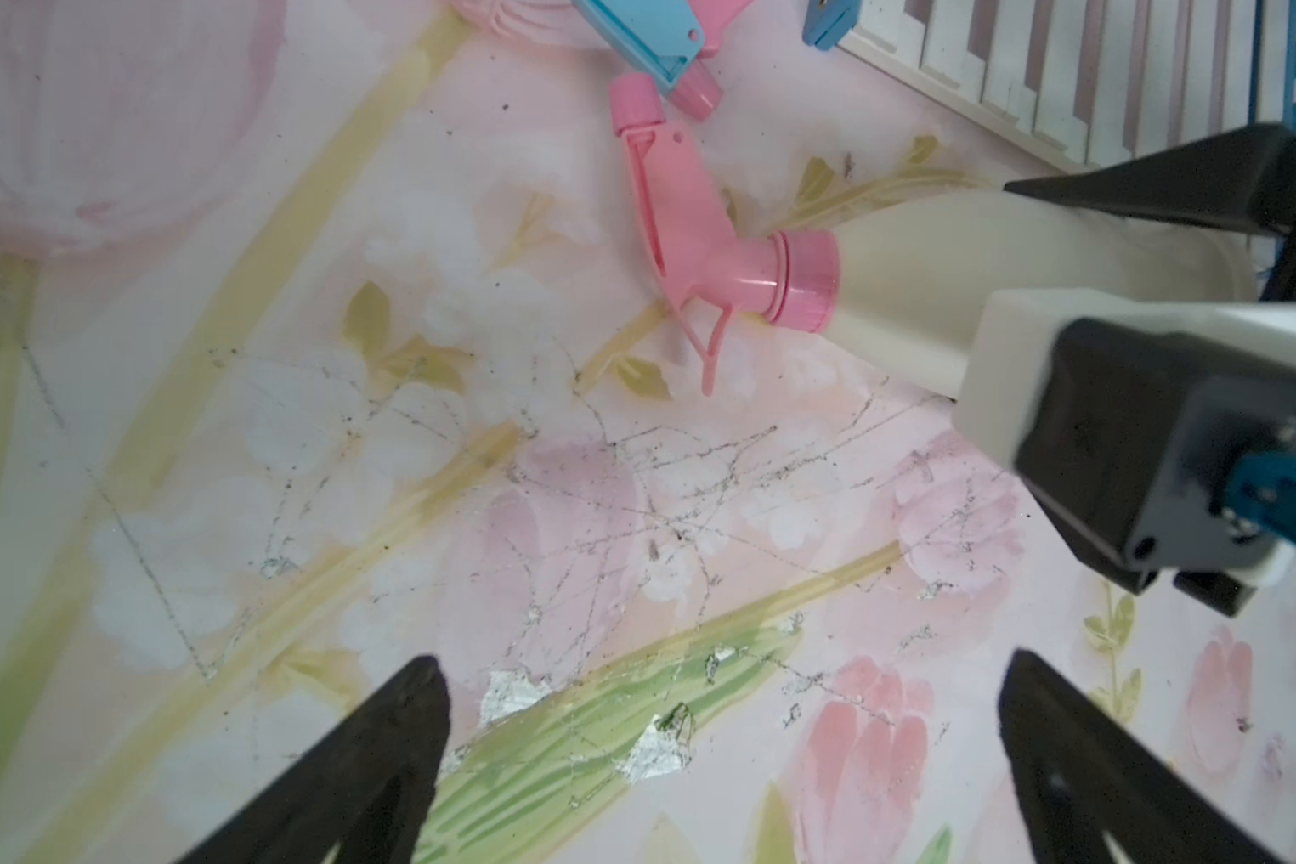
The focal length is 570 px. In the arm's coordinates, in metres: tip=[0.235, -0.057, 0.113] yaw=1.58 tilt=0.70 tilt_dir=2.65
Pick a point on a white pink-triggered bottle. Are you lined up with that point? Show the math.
White pink-triggered bottle: pixel (890, 280)
Where the gripper would land if it went straight down: (613, 568)
Error right in the picture ≈ 0.071 m
Error up in the picture ≈ 0.082 m
Picture right, in the arm's axes = (cos(yaw), sin(yaw)) = (cos(1.58), sin(1.58)) = (-0.009, 1.000)
Picture up, in the arm's axes = (-sin(yaw), cos(yaw)) = (-1.000, -0.009)
Move = error right * picture right + error up * picture up = 0.071 * (-0.009, 1.000) + 0.082 * (-1.000, -0.009) = (-0.083, 0.070) m
New position = tip + move = (0.235, -0.057) + (-0.083, 0.070) = (0.152, 0.013) m
Distance to move = sqrt((-0.083)^2 + 0.070^2) = 0.109 m
Lined up (within 0.02 m)? 0.109 >= 0.02, so no
